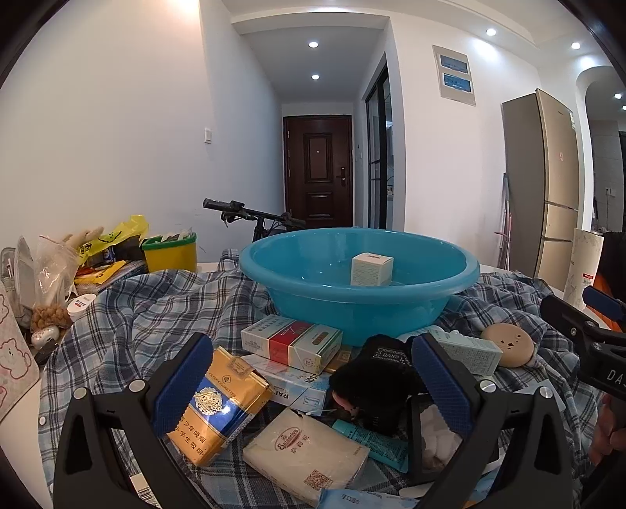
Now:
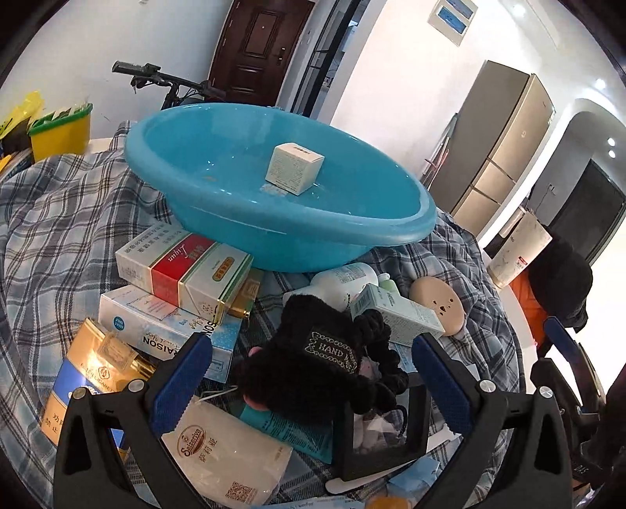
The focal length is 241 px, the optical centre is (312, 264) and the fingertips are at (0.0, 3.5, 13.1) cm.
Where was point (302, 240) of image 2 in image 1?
[380, 316]
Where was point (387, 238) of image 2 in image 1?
[440, 293]
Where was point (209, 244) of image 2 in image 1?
[309, 325]
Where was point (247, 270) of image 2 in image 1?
[338, 340]
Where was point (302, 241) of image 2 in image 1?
[380, 316]
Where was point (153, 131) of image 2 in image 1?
[257, 254]
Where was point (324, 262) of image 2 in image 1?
[400, 328]
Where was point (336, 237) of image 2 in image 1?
[403, 303]
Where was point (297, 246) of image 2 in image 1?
[376, 321]
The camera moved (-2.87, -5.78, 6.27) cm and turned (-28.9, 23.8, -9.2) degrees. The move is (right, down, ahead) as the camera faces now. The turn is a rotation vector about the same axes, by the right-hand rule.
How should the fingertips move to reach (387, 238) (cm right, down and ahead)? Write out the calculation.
In image 1: (440, 293)
Lens distortion: too large to triangulate
Depth ≈ 15.0 cm
Right of the camera ≈ 4.8 cm
Down from the camera ≈ -1.7 cm
From the fingertips = (right, down, depth) - fingertips = (4.8, -1.7, 15.0) - (0.0, 3.5, 13.1) = (4.8, -5.2, 1.9) cm
Between the fingers? no
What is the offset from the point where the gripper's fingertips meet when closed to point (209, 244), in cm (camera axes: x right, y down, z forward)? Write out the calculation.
In image 1: (309, 325)
Lens distortion: small
Without the rotation = (309, 325) rotated by (28.9, -23.8, 9.2) degrees = (199, 189)
Disparity in y = 189 - 244 = -55 px
Pixels from centre = 189 - 264 = -75 px
Depth = (focal length * move down - pixels from centre * move ahead) / disparity = (241 * (-5.78) - (-75) * 6.27) / (-55) = (-1392.98 - (-470.25)) / (-55) = -922.73 / (-55) = 16.8 cm
Right of the camera ≈ -7.7 cm
Down from the camera ≈ -1.5 cm
From the fingertips = (right, down, depth) - fingertips = (-7.7, -1.5, 16.8) - (0.0, 3.5, 13.1) = (-7.7, -5.0, 3.7) cm
Between the fingers? no
